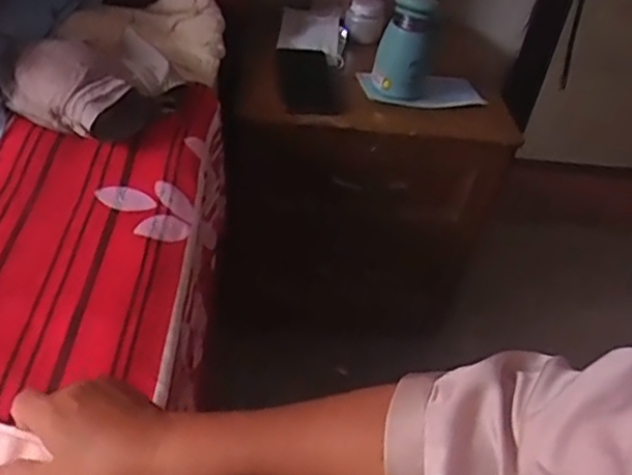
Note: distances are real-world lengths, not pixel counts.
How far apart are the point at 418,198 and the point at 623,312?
79.9cm

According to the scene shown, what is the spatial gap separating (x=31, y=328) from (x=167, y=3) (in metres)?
0.605

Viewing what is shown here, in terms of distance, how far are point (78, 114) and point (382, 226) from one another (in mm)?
537

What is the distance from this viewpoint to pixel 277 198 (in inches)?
41.39

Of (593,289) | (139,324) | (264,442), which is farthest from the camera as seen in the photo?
(593,289)

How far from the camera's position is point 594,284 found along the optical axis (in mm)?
1574

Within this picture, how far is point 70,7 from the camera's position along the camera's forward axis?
36.88 inches

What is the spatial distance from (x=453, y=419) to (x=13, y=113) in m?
0.598

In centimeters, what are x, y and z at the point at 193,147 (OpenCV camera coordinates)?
(-14.1, -10.3, 79.3)

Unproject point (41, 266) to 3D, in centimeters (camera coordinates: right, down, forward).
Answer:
(-24.7, 2.6, 62.0)

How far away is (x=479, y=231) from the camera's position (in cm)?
119.2

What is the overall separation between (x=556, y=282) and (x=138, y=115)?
1.047m

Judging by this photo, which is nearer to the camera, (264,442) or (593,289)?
(264,442)

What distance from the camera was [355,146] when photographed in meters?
0.982

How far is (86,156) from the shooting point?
744 mm

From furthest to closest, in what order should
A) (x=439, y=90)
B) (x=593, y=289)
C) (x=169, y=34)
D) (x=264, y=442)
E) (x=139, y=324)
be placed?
(x=593, y=289), (x=439, y=90), (x=169, y=34), (x=139, y=324), (x=264, y=442)

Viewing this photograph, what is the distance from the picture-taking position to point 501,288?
1329mm

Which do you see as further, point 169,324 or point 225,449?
point 169,324

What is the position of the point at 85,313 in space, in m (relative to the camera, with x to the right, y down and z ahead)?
(-0.198, 0.066, 0.589)

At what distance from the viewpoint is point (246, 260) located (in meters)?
1.091

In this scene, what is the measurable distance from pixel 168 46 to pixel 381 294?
54.1 cm

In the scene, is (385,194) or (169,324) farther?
(385,194)

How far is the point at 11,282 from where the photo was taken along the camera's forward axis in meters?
0.600
